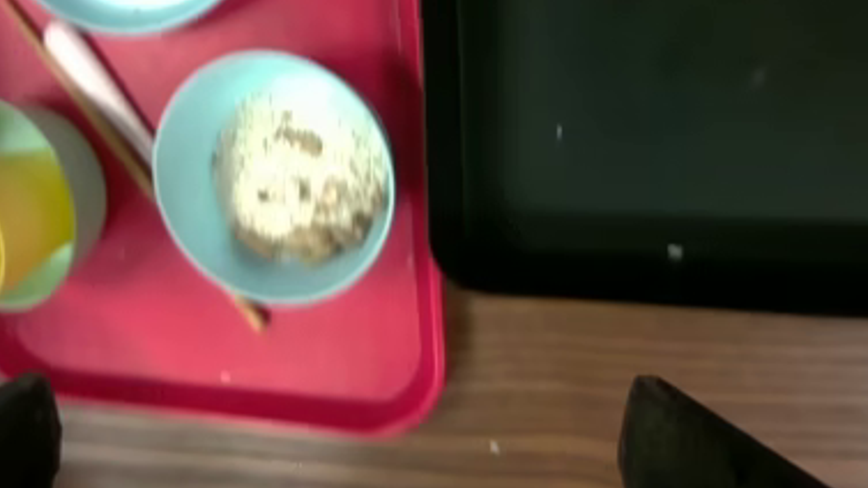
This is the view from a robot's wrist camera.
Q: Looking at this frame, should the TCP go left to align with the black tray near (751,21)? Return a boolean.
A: False
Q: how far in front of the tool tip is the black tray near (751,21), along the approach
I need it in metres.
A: 0.23 metres
